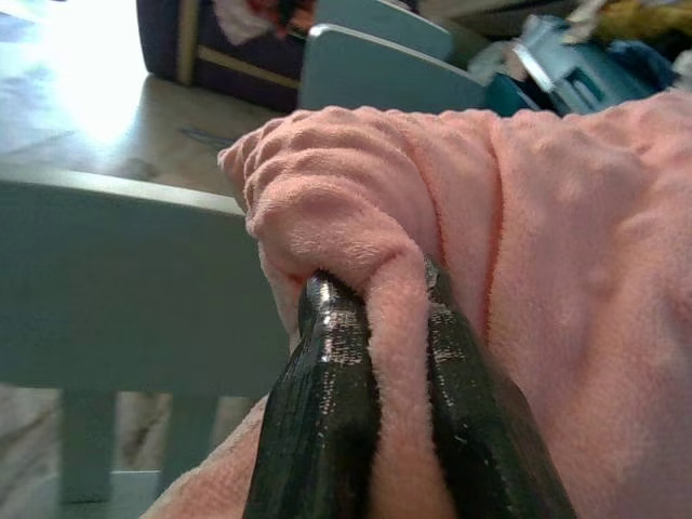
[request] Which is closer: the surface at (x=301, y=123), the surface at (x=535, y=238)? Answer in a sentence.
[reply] Of the surface at (x=301, y=123) and the surface at (x=535, y=238), the shallower in depth is the surface at (x=535, y=238).
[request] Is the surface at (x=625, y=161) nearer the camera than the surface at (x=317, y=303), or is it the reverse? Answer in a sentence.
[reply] Comparing the surface at (x=625, y=161) with the surface at (x=317, y=303), the nearer to the camera is the surface at (x=317, y=303).
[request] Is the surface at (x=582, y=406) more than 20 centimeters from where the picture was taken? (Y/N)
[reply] N
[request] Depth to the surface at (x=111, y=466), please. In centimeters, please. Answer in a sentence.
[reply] The estimated depth of the surface at (x=111, y=466) from the camera is 42.3 centimeters.
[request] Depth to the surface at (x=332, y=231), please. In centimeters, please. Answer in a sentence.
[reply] The surface at (x=332, y=231) sits 7.9 centimeters from the camera.
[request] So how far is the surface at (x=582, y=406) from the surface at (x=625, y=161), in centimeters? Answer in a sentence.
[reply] The distance of the surface at (x=582, y=406) from the surface at (x=625, y=161) is about 8.6 centimeters.
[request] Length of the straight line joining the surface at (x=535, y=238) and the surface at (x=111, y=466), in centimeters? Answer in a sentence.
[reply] A string stretched from the surface at (x=535, y=238) to the surface at (x=111, y=466) would measure 47.2 centimeters.
